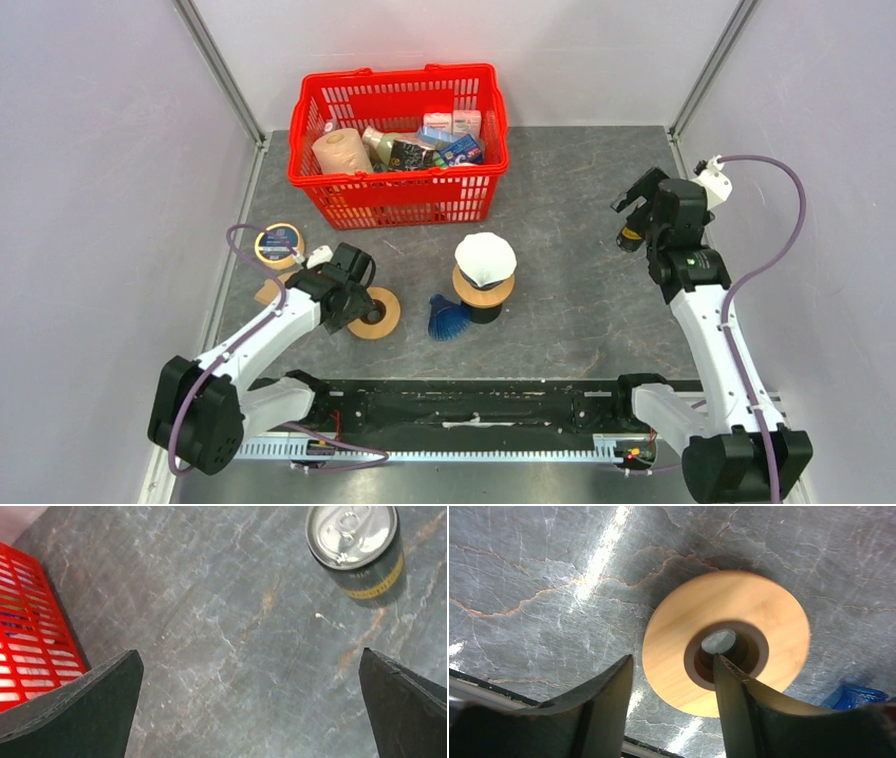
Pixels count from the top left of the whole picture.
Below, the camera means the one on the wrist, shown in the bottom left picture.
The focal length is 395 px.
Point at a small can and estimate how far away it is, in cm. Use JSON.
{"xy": [353, 535], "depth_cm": 23.1}
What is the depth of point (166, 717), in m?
0.44
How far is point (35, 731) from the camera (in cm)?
7.8
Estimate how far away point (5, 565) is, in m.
0.48
